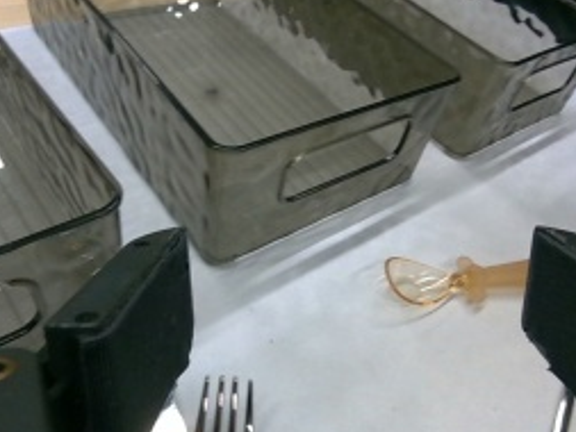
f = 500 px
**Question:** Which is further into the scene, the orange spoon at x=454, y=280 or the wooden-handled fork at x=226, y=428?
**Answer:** Looks like the orange spoon.

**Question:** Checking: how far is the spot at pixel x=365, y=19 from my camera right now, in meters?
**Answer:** Depth: 0.304 meters.

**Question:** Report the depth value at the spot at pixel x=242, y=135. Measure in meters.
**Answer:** Maybe 0.316 meters.

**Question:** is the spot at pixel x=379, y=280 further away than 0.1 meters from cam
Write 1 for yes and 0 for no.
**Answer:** 1

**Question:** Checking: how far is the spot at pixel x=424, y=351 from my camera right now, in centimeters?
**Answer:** 23.1 centimeters or so.

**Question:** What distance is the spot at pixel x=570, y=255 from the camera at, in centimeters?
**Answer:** Depth: 8.2 centimeters.

